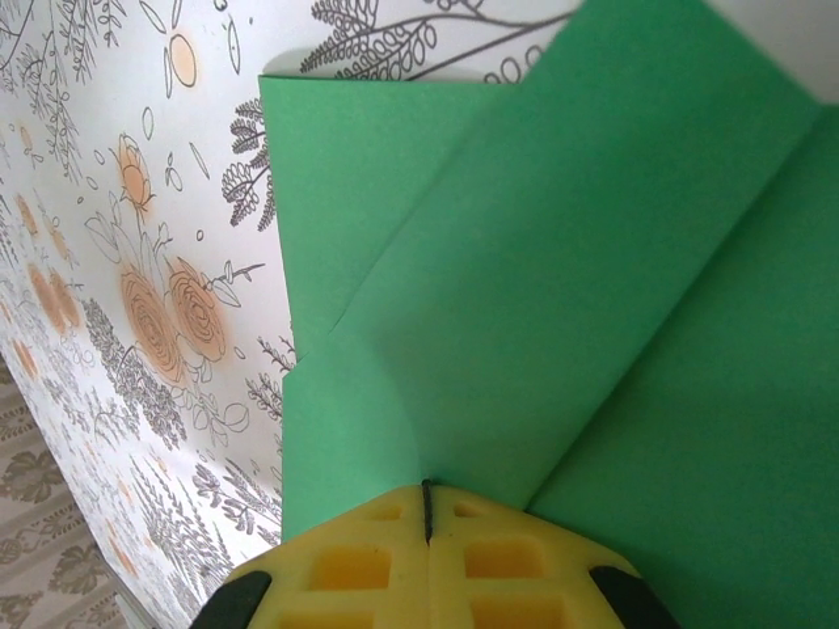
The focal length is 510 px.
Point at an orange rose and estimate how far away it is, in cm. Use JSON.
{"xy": [152, 328], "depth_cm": 16.7}
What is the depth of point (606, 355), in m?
0.060
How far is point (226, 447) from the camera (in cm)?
16.0
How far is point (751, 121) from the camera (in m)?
0.043
